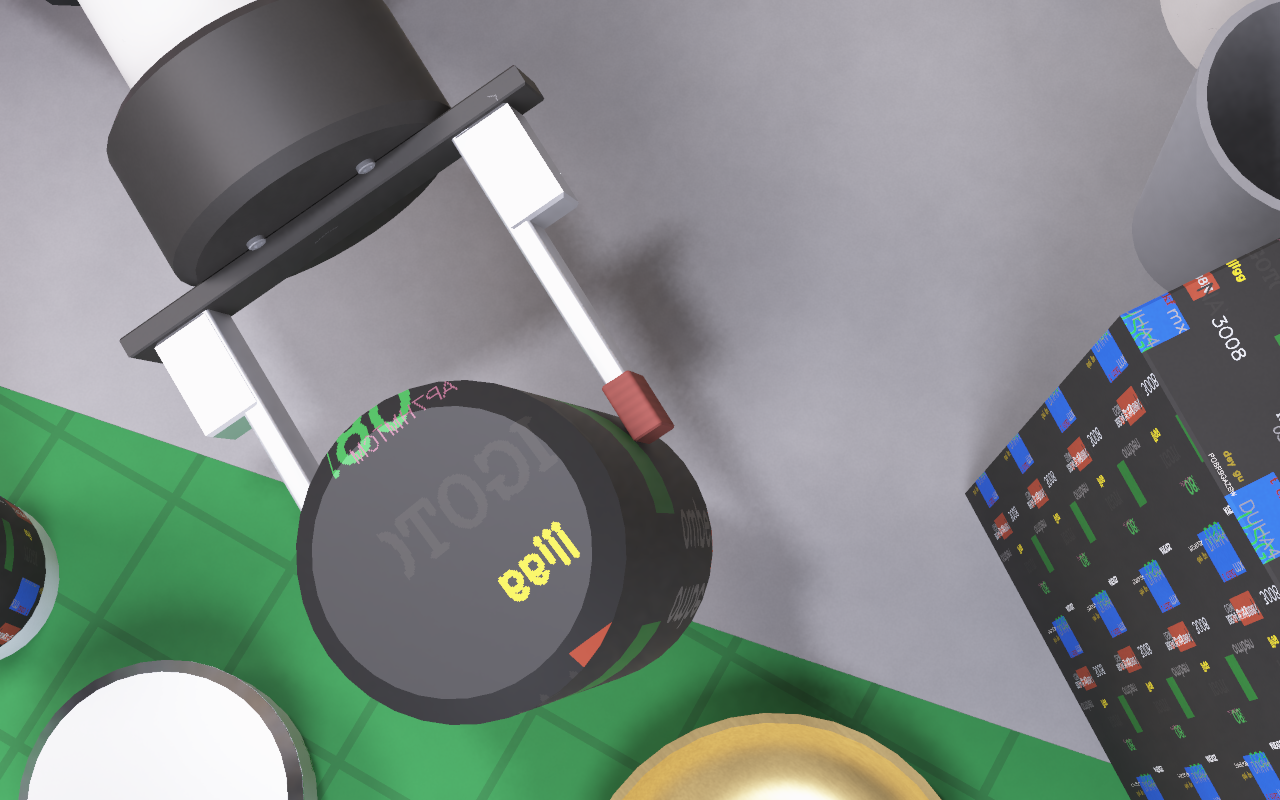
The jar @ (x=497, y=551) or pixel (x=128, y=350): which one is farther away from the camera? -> pixel (x=128, y=350)
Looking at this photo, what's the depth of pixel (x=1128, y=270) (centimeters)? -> 64.5
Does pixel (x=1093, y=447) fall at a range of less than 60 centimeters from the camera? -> yep
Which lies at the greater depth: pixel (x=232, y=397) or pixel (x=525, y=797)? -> pixel (x=525, y=797)
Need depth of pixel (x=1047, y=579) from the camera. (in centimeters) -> 57.9
